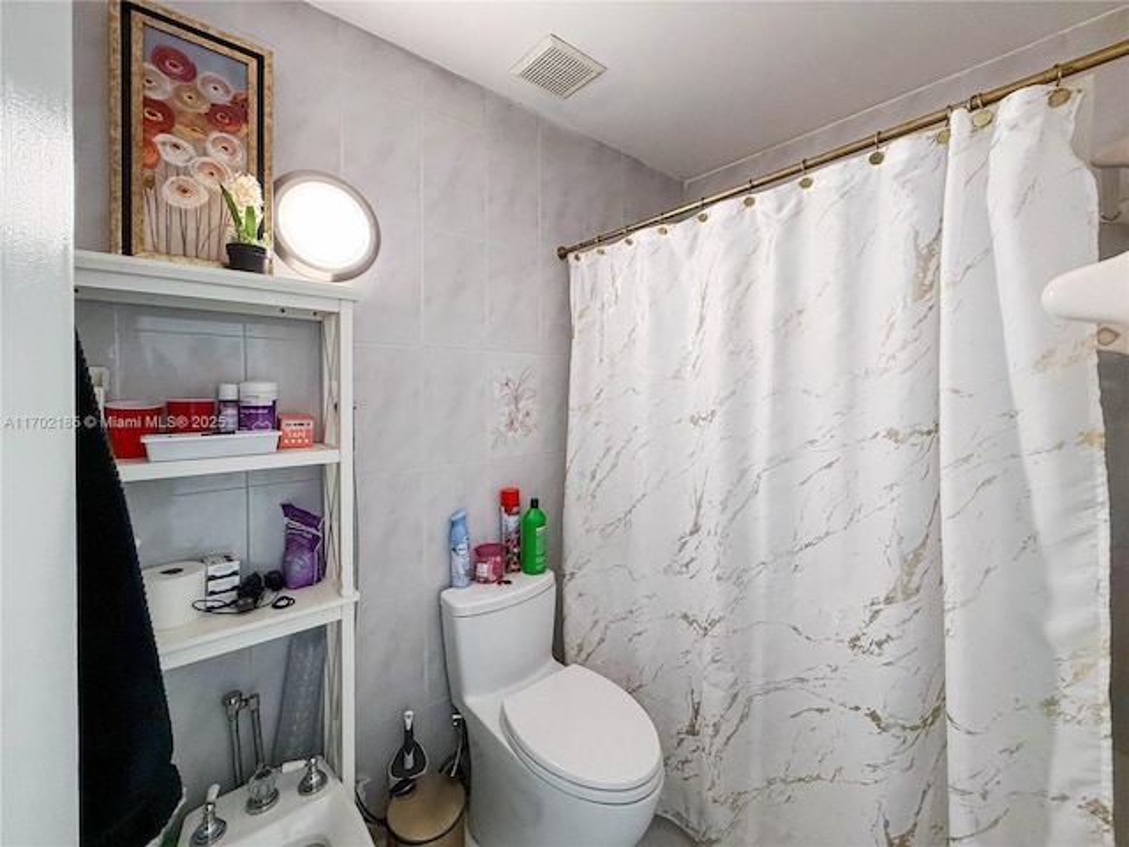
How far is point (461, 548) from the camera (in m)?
1.47
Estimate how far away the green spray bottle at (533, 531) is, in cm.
161.3
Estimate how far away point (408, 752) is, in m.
1.34
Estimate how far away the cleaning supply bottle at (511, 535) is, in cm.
159.6
